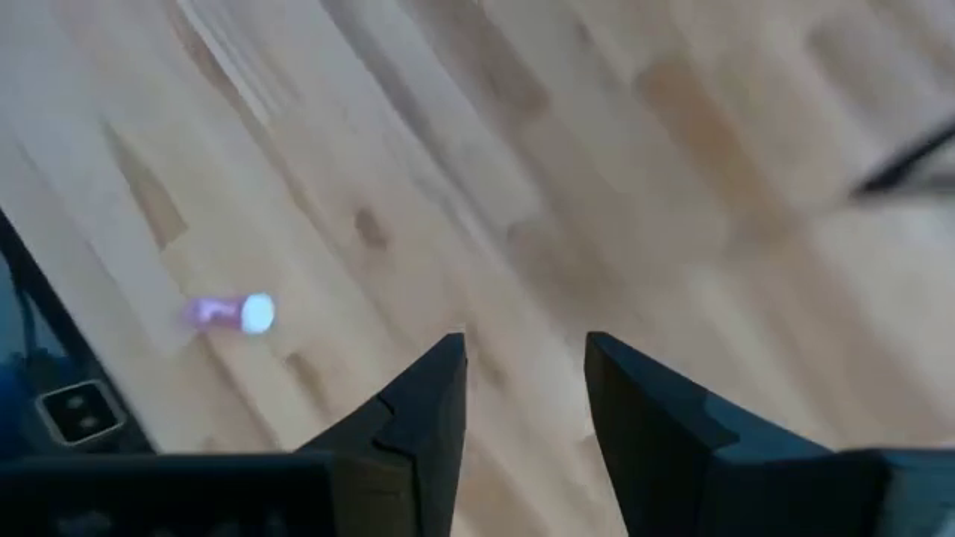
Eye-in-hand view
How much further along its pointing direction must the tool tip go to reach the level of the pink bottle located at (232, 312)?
I'd say 0.228 m.
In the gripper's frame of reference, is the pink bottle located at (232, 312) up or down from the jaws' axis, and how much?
It's 0.101 m down.
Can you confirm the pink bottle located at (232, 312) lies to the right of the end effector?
no
